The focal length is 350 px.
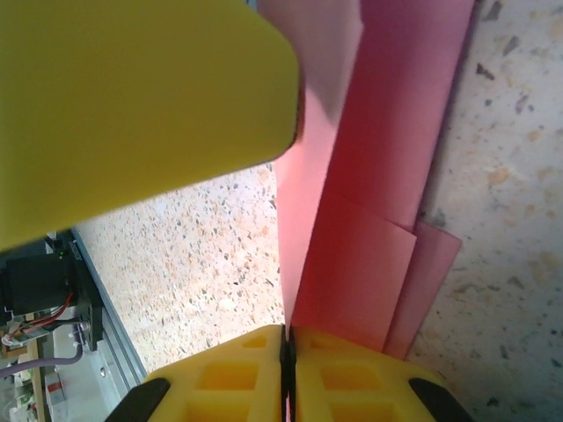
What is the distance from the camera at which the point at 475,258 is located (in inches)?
2.66

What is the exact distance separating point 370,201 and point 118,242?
0.798 feet

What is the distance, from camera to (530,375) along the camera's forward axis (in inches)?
2.46

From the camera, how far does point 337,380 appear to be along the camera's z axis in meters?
0.07

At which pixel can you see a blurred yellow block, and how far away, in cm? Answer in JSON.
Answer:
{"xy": [132, 105], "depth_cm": 3.2}

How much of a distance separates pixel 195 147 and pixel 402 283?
0.06 metres

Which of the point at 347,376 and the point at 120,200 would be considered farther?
the point at 347,376

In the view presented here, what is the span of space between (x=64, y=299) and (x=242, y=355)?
39.8cm

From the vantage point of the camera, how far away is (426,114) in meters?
0.07

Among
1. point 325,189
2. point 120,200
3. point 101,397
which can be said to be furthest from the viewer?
point 101,397

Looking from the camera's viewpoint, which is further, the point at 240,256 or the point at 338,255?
the point at 240,256

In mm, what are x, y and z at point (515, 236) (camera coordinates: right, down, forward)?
(42, 4, 62)

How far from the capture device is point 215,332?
0.16 meters

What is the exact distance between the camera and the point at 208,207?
150 mm

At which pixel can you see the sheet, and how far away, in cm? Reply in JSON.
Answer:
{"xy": [387, 176], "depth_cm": 7.6}

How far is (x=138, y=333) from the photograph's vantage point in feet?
0.83

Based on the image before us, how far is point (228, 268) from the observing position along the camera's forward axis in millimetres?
142

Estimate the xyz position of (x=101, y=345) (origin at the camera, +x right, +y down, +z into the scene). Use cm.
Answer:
(-18.7, 13.5, 35.3)

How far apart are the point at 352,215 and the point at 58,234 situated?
46.8cm
